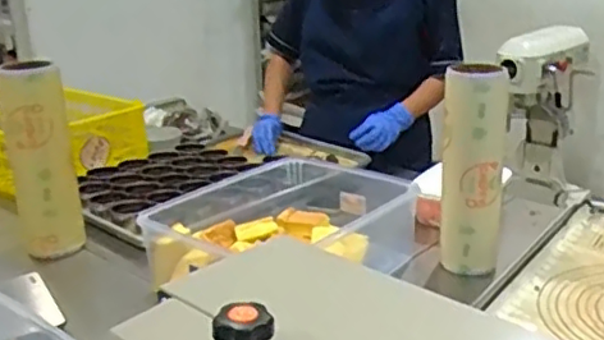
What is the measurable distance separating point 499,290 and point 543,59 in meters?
1.772

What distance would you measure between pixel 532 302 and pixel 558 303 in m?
0.035

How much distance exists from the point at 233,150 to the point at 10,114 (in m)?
0.695

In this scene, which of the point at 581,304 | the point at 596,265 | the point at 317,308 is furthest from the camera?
the point at 596,265

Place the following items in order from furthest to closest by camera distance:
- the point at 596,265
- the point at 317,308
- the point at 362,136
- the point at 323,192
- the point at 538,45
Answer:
the point at 538,45, the point at 362,136, the point at 323,192, the point at 596,265, the point at 317,308

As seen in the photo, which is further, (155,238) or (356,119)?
(356,119)

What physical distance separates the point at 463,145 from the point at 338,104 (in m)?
0.709

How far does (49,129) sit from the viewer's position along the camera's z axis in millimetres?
1199

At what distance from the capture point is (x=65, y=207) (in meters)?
1.235

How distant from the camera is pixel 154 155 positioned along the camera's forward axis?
1.646 meters

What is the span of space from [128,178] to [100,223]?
20.2 cm

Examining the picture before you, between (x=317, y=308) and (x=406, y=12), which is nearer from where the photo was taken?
(x=317, y=308)

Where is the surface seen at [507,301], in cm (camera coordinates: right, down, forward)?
(28.6, 18.2, 101.0)

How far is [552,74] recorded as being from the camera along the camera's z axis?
8.537ft

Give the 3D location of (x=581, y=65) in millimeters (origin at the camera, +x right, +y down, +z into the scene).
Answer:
(1050, -392, 2719)

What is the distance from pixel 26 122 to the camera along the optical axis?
1.178m

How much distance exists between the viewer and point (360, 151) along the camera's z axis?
1.662 metres

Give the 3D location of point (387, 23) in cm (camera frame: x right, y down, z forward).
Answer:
(20.0, -34.4, 171.9)

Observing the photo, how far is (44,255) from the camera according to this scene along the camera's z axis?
1227 millimetres

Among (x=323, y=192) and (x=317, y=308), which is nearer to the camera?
(x=317, y=308)

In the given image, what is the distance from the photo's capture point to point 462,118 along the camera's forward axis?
106.3 centimetres

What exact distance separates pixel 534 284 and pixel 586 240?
20.4 centimetres

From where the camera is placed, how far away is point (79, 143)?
1.523 metres
